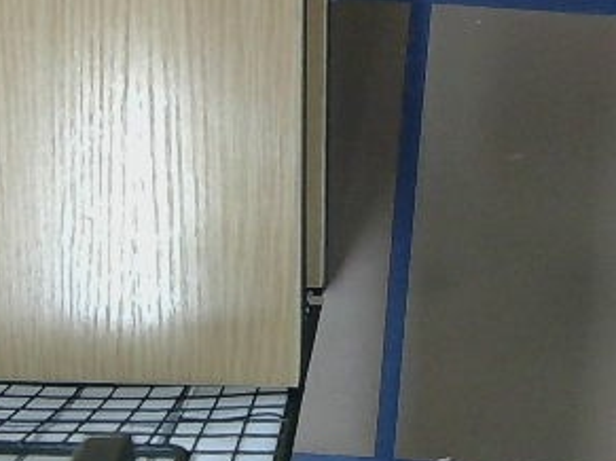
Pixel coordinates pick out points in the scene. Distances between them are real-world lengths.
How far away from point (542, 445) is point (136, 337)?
20.7 centimetres

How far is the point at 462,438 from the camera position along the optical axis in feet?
1.598

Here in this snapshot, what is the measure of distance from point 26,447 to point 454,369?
0.207 meters

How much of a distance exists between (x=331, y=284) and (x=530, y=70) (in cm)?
14.1

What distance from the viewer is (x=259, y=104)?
17.54 inches

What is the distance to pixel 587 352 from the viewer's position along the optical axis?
1.568 feet

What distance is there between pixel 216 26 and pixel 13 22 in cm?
8.6

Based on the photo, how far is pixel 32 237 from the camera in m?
0.430

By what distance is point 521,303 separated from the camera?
1.564ft

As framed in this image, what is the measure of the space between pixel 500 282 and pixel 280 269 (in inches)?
4.29

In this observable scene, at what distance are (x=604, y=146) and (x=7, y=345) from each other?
291 millimetres

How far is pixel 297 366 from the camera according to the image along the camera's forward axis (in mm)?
464

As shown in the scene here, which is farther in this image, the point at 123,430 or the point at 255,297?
the point at 255,297

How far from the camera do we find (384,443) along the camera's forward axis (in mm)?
489

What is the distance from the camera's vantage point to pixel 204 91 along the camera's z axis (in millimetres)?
439

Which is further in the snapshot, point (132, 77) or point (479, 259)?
point (479, 259)

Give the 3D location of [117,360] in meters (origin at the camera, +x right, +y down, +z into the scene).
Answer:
(-0.086, 0.059, 0.451)

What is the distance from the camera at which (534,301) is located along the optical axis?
1.562ft

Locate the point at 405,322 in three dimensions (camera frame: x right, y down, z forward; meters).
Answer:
(0.048, 0.045, 0.480)

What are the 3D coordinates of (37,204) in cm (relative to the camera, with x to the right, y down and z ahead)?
(-11.6, -1.1, 42.8)

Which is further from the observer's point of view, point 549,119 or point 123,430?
point 549,119
